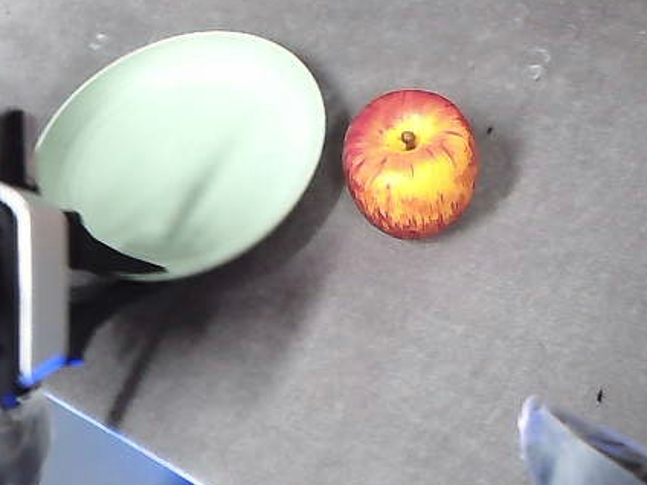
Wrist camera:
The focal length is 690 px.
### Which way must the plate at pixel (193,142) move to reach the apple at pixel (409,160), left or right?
Right

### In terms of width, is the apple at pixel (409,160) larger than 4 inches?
No

